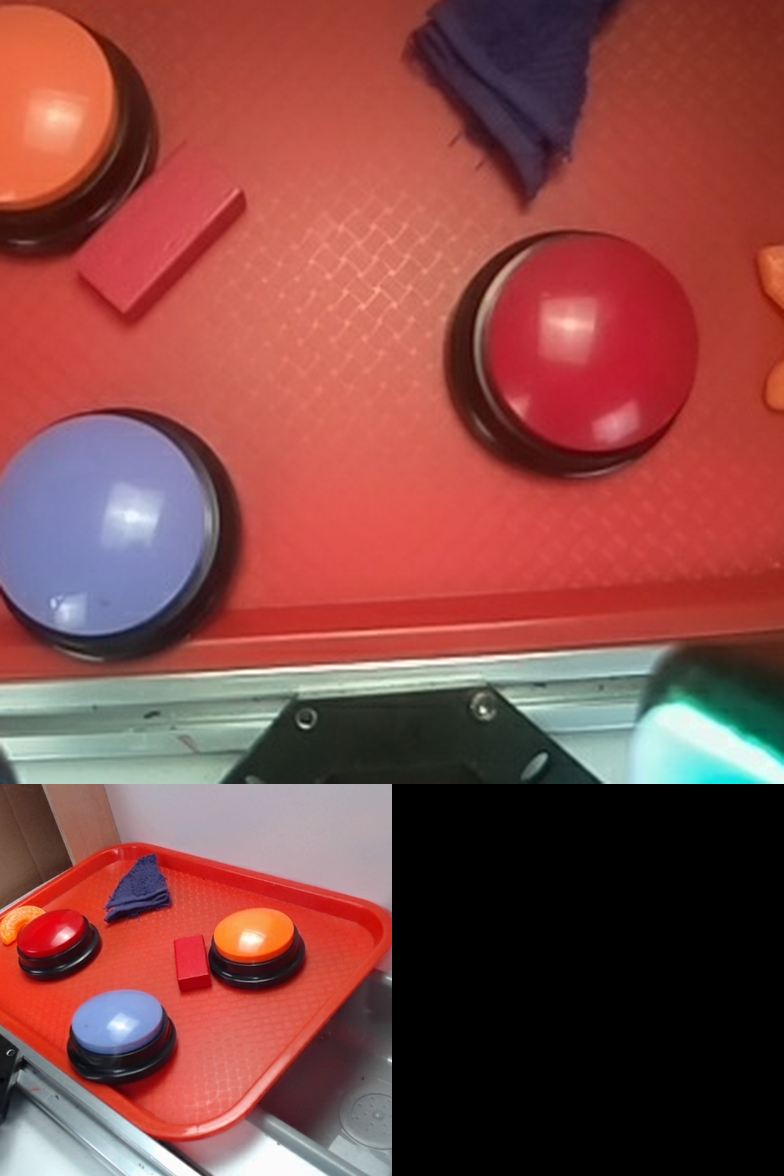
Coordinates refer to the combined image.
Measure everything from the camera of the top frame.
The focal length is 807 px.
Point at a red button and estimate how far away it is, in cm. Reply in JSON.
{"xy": [583, 347], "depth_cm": 26.2}
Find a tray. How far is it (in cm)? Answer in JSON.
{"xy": [329, 575], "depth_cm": 29.3}
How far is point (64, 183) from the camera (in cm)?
26.6
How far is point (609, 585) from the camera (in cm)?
29.6
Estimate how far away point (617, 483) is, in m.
0.297
